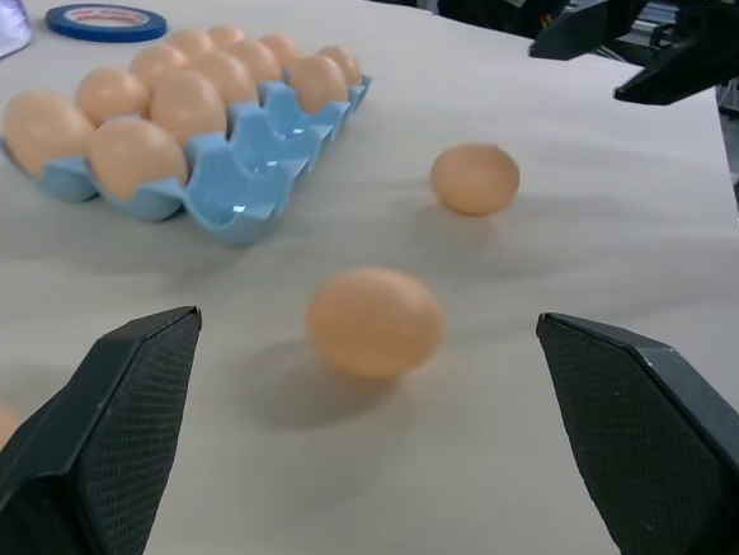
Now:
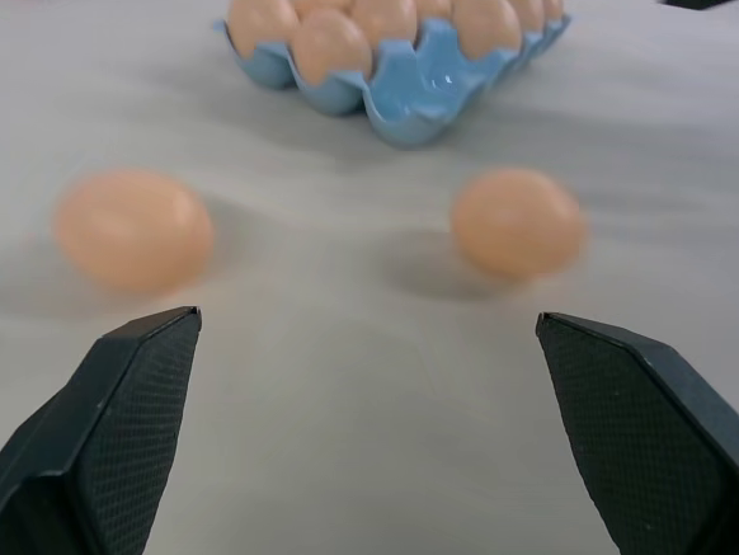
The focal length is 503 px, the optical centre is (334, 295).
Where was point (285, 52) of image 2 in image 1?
[82, 169]
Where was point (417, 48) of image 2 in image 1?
[230, 139]
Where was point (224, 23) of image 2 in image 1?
[0, 141]
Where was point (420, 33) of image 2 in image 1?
[231, 122]
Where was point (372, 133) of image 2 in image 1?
[202, 235]
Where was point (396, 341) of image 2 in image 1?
[279, 499]
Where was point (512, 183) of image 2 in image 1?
[360, 286]
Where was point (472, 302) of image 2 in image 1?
[350, 420]
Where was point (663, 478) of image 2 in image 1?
on the gripper
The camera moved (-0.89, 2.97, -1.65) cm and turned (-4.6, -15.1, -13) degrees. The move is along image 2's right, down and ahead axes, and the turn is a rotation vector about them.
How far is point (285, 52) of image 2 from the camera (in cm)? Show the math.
Same point in image 1: (82, 169)
Lens distortion: small
With the camera's turn undone = (82, 169) rotated by (4.6, 15.1, 13) degrees = (262, 101)
Shift in y = 101 - 52 = 49 px
Pixels from centre = 101 - 295 = -194 px
Depth = (focal length * move down - pixels from centre * move ahead) / shift = (503 * 2.97 - (-194) * (-1.65)) / 49 = (1493.91 - 320.1) / 49 = 1173.81 / 49 = 24.0 cm
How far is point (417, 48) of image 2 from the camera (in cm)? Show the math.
Same point in image 1: (230, 139)
Lens distortion: small
With the camera's turn undone = (230, 139) rotated by (4.6, 15.1, 13) degrees = (405, 91)
Shift in y = 91 - 48 = 43 px
Pixels from centre = 91 - 295 = -204 px
Depth = (focal length * move down - pixels from centre * move ahead) / shift = (503 * 2.97 - (-204) * (-1.65)) / 43 = (1493.91 - 336.6) / 43 = 1157.31 / 43 = 26.9 cm
